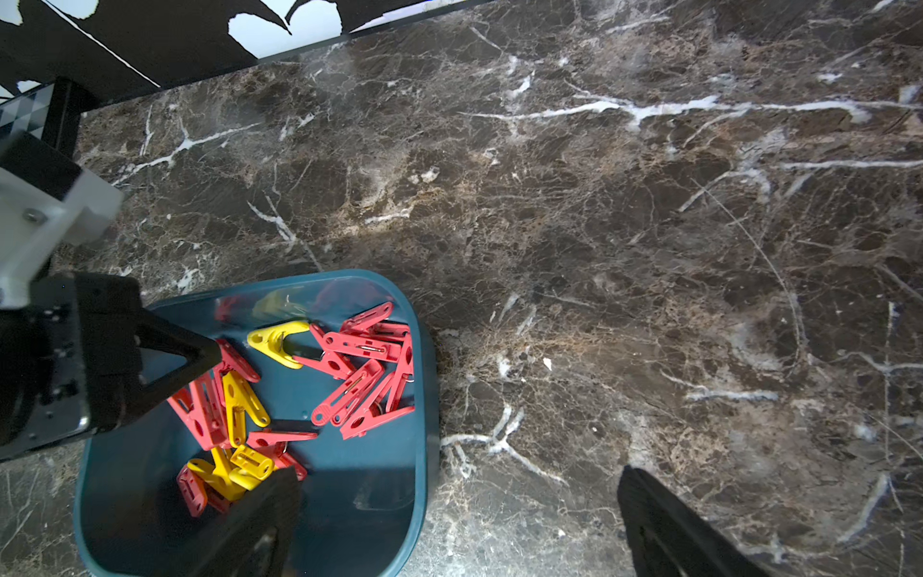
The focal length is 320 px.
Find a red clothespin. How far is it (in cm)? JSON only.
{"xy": [331, 411], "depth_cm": 24.2}
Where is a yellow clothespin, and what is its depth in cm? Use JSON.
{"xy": [264, 339], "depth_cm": 26.7}
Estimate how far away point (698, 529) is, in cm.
6.9
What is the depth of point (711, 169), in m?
0.230
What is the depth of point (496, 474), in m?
0.218
